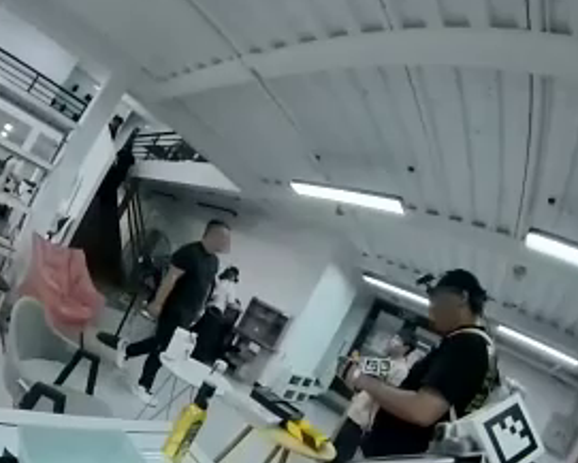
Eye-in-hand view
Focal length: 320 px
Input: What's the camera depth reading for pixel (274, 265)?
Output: About 4.91 m
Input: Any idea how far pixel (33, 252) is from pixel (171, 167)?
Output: About 3.64 m
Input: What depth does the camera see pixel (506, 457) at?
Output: About 0.23 m
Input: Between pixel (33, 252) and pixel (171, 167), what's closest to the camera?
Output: Pixel (33, 252)
